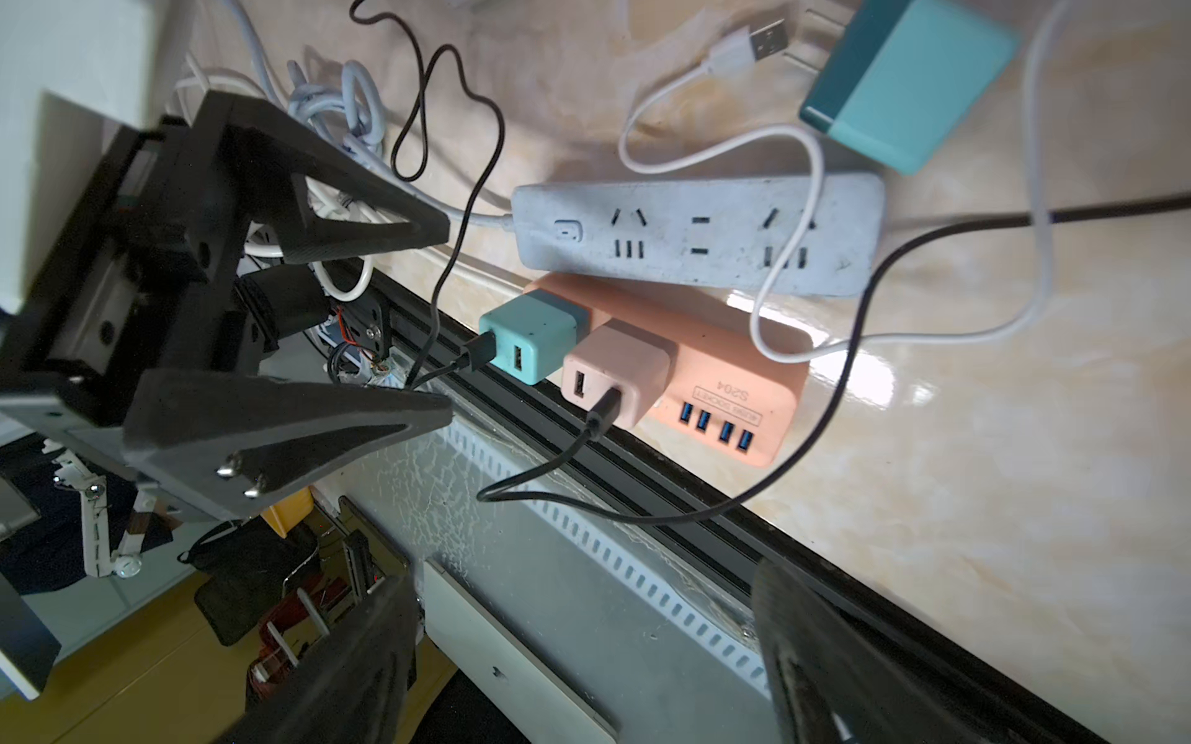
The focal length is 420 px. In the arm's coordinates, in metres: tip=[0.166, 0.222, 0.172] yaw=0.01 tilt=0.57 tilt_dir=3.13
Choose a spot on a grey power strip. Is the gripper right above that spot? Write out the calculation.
Grey power strip: pixel (704, 234)
Where the gripper would land: (742, 364)
Gap right in the image ≈ -0.025 m
Gap up in the image ≈ 0.054 m
Image right, in the arm's axes = (cos(yaw), sin(yaw)) = (cos(0.01), sin(0.01)) = (1.000, 0.010)
Image up, in the arm's axes = (-sin(yaw), cos(yaw)) = (-0.010, 1.000)
Move = gap right × image right + gap up × image up = -0.025 × (1.000, 0.010) + 0.054 × (-0.010, 1.000) = (-0.026, 0.054) m
New position = tip + move = (0.166, 0.222) + (-0.026, 0.054) = (0.140, 0.276) m
Length of the move = √((-0.026)² + 0.054²) = 0.060 m
Lined up (within 0.02 m)? 0.060 ≥ 0.02, so no
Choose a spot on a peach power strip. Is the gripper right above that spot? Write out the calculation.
Peach power strip: pixel (729, 398)
Where the gripper would land: (742, 364)
Gap right in the image ≈ -0.003 m
Gap up in the image ≈ -0.018 m
Image right, in the arm's axes = (cos(yaw), sin(yaw)) = (cos(0.01), sin(0.01)) = (1.000, 0.010)
Image up, in the arm's axes = (-sin(yaw), cos(yaw)) = (-0.010, 1.000)
Move = gap right × image right + gap up × image up = -0.003 × (1.000, 0.010) + (-0.018) × (-0.010, 1.000) = (-0.003, -0.018) m
New position = tip + move = (0.166, 0.222) + (-0.003, -0.018) = (0.163, 0.204) m
Length of the move = √((-0.003)² + (-0.018)²) = 0.018 m
Lined up (within 0.02 m)? 0.018 < 0.02, so yes
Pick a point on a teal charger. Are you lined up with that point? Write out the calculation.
Teal charger: pixel (920, 55)
Where the gripper would land: (742, 364)
Gap right in the image ≈ 0.036 m
Gap up in the image ≈ 0.112 m
Image right, in the arm's axes = (cos(yaw), sin(yaw)) = (cos(0.01), sin(0.01)) = (1.000, 0.010)
Image up, in the arm's axes = (-sin(yaw), cos(yaw)) = (-0.010, 1.000)
Move = gap right × image right + gap up × image up = 0.036 × (1.000, 0.010) + 0.112 × (-0.010, 1.000) = (0.035, 0.112) m
New position = tip + move = (0.166, 0.222) + (0.035, 0.112) = (0.201, 0.334) m
Length of the move = √(0.035² + 0.112²) = 0.117 m
Lined up (within 0.02 m)? 0.117 ≥ 0.02, so no
